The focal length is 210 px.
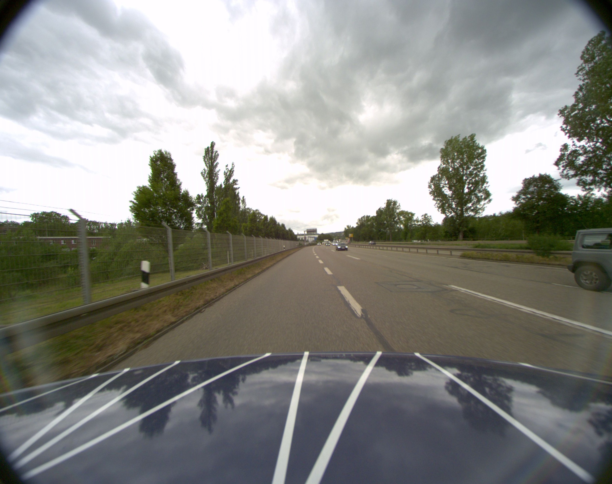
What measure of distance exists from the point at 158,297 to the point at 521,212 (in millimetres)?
48425

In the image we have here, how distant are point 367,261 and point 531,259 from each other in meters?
8.52

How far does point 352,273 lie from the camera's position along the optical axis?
10.1 metres

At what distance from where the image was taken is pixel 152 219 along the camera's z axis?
984 centimetres

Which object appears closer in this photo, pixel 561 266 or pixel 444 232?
pixel 561 266

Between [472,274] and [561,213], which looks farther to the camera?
[561,213]

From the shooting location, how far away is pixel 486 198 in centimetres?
4512

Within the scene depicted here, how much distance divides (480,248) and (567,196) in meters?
29.2

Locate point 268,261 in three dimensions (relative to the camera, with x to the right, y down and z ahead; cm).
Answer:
(-312, 141, 1737)

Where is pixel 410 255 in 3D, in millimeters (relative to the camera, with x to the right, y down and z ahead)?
(9444, 1006, 19601)

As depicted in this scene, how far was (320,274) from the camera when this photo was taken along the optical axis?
33.9 feet

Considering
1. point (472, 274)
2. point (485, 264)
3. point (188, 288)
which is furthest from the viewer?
point (485, 264)

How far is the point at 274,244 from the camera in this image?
25.3 m

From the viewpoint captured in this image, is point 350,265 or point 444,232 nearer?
point 350,265

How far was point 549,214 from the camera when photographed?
30.6 metres

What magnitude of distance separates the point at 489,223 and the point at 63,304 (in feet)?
224

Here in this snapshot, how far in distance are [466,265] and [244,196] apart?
4920cm

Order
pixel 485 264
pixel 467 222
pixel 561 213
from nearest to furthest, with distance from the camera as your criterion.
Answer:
1. pixel 485 264
2. pixel 561 213
3. pixel 467 222

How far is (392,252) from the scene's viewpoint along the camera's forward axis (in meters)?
24.5

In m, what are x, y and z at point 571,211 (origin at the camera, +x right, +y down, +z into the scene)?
(37.39, -4.60, 30.44)

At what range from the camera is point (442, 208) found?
5057cm

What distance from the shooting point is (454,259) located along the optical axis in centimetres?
1551

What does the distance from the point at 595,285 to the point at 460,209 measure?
160ft
